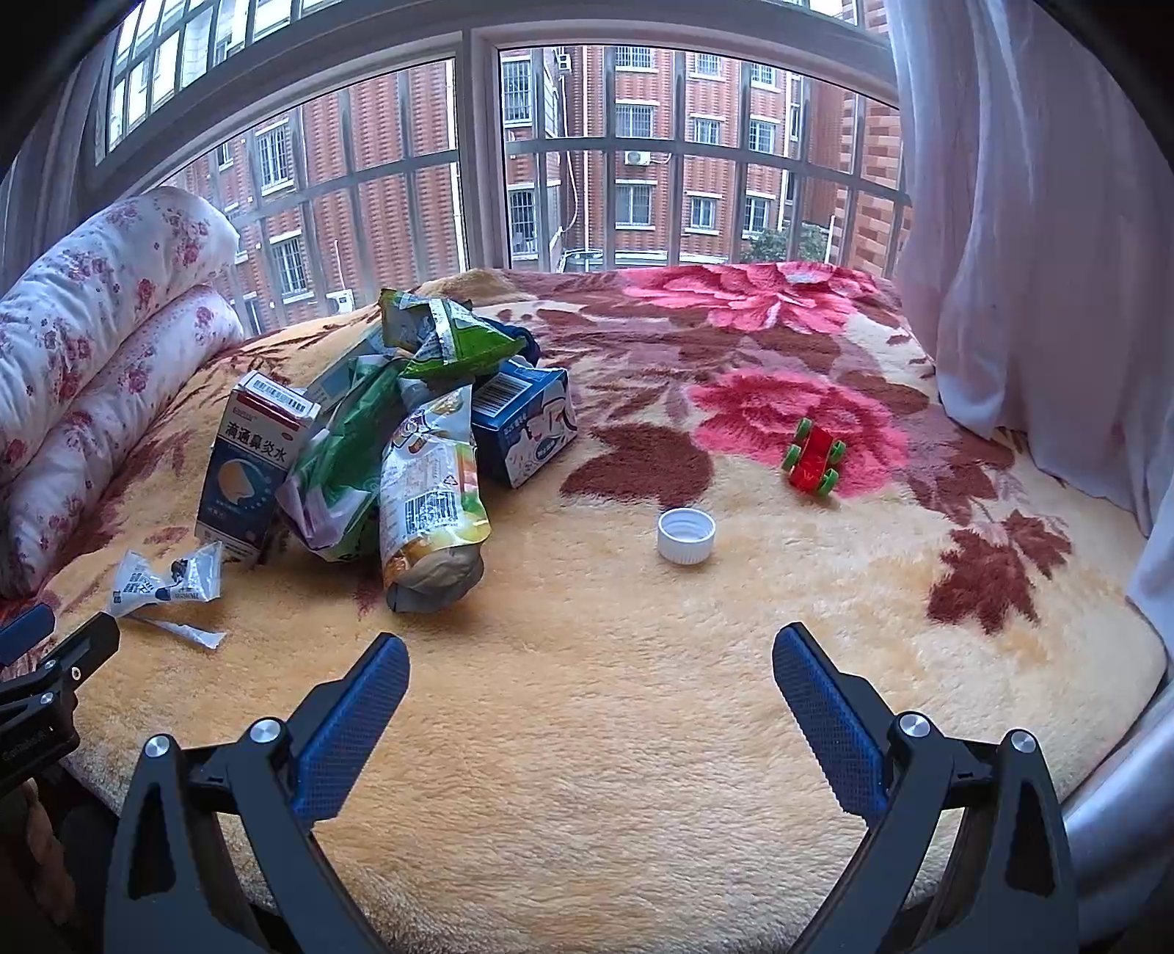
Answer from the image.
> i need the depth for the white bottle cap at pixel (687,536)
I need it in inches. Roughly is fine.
about 9 in
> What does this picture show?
A gripper's two jaws reach over a flowery blanket by a window, with a pile of wrappers and boxes, a white cap and a small toy car lying on it.
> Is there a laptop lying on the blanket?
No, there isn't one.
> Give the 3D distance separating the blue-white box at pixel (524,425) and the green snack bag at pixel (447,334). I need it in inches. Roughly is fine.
about 3 in
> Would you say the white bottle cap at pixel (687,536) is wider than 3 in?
no
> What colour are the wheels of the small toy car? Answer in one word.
Green
